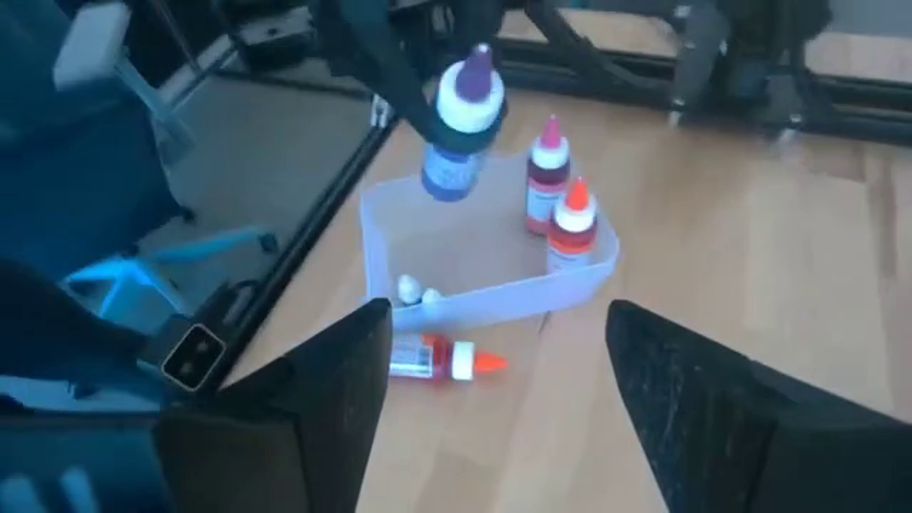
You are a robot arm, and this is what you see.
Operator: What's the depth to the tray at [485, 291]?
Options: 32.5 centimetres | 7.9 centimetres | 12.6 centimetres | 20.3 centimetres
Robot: 32.5 centimetres
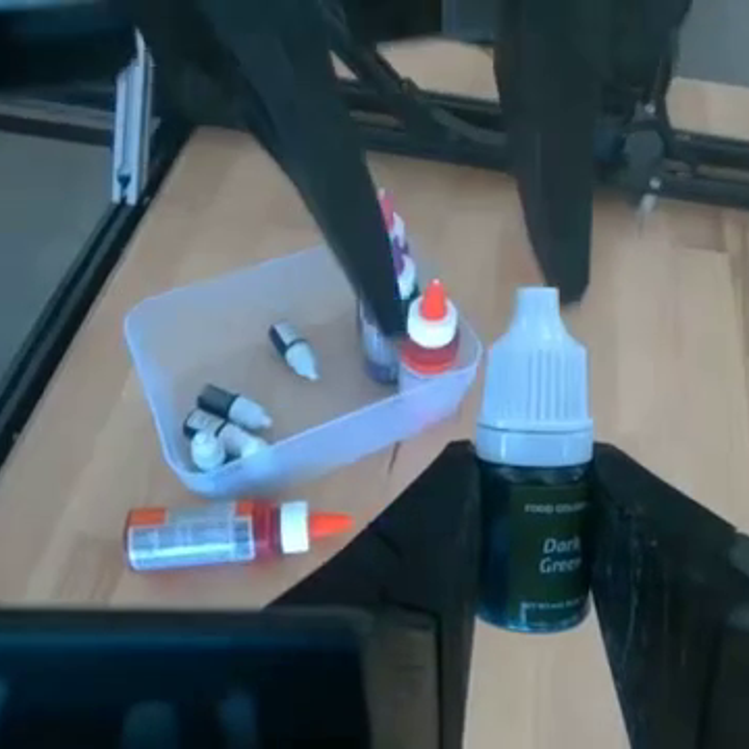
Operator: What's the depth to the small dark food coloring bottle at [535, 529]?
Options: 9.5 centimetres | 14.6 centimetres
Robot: 9.5 centimetres
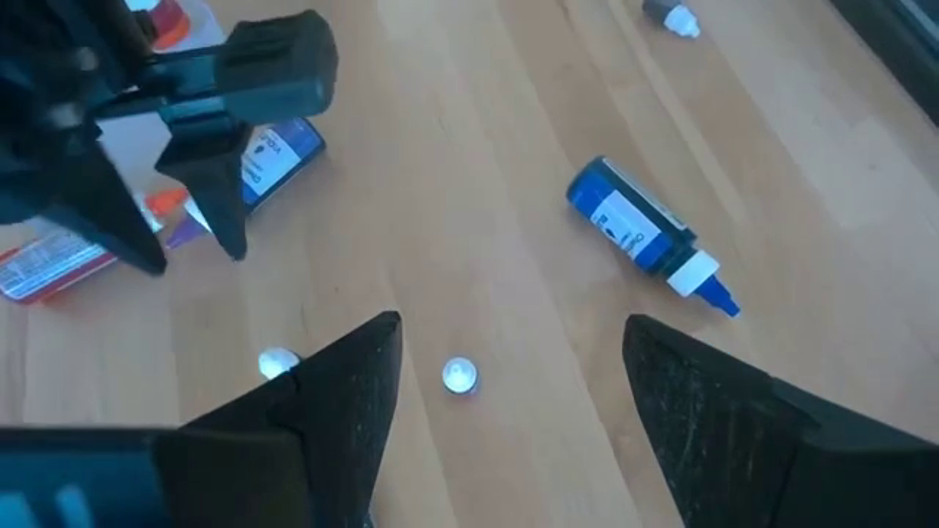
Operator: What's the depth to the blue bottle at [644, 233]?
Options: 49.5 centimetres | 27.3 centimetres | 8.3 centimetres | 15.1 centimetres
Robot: 27.3 centimetres
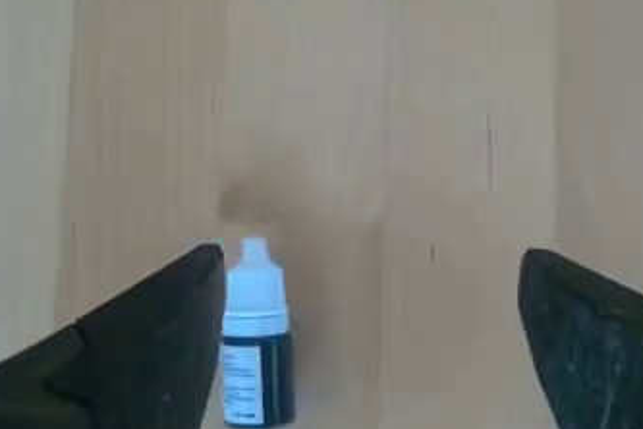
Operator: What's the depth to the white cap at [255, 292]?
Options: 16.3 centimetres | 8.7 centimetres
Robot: 16.3 centimetres
